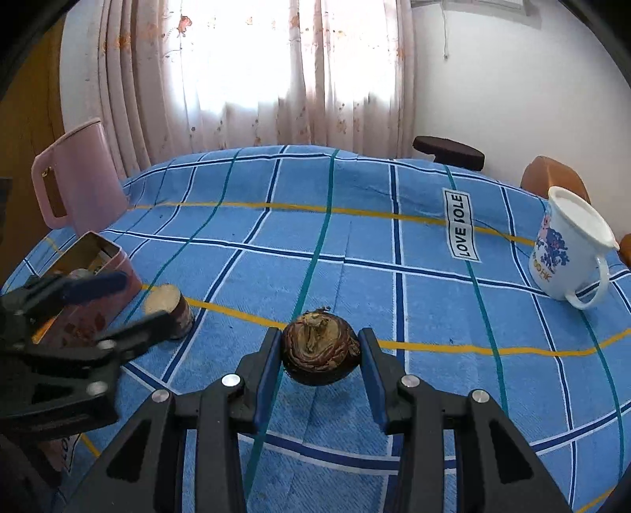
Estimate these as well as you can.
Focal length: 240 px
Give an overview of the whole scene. A table covered with a blue checked cloth holds a pink pitcher, an open box, a white mug and a round brown object near the black gripper jaws. Behind it are a bright curtained window, a pale wall and what look like chair backs.
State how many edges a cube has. A cube has twelve edges.
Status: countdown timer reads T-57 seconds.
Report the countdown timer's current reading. T-57 seconds
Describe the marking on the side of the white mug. The white mug has a blue floral design on its side.
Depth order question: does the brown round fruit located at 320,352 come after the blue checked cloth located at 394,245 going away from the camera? No.
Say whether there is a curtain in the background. Yes, there is.
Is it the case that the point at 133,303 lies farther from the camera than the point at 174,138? No.
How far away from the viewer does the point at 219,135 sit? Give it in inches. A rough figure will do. 37
